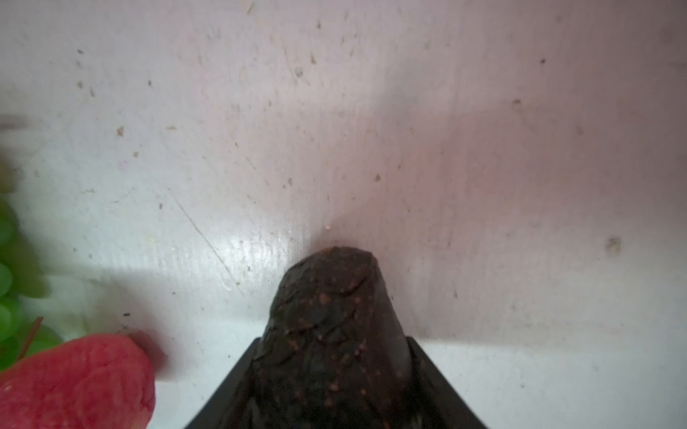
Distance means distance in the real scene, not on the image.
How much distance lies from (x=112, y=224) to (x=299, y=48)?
4.14 inches

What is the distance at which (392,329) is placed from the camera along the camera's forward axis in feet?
0.25

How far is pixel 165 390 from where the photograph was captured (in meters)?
0.13

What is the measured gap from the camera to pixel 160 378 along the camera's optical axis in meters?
0.13

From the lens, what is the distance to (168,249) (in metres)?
0.11

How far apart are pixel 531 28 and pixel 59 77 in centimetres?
16.7

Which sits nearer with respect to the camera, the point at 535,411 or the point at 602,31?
the point at 602,31

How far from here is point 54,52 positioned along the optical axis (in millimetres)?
88

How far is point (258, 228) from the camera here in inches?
3.97

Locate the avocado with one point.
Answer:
(331,297)

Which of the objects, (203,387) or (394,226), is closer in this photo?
(394,226)

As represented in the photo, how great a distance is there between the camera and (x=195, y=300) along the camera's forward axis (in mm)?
113

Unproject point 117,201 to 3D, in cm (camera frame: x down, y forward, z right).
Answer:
(-0.5, 10.2, -9.1)

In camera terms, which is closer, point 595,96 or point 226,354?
point 595,96

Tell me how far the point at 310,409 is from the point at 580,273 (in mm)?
111

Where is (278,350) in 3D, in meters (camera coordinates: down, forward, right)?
(0.037, 0.069, -0.015)

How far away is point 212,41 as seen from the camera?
0.08 meters

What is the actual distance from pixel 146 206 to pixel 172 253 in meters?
0.02
